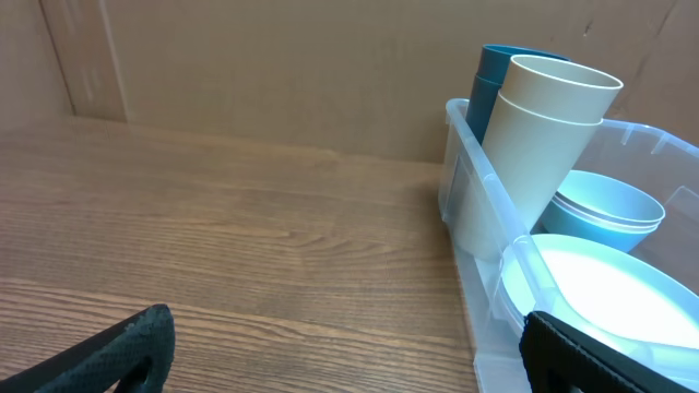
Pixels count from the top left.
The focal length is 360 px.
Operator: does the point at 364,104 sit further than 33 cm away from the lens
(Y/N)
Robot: Y.
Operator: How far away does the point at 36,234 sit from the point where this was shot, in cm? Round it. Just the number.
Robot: 35
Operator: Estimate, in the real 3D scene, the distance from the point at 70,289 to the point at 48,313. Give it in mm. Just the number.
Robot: 26
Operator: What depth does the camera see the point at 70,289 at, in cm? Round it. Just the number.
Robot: 30
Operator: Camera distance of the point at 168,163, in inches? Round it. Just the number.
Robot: 20
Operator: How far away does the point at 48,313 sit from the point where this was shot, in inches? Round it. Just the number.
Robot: 11
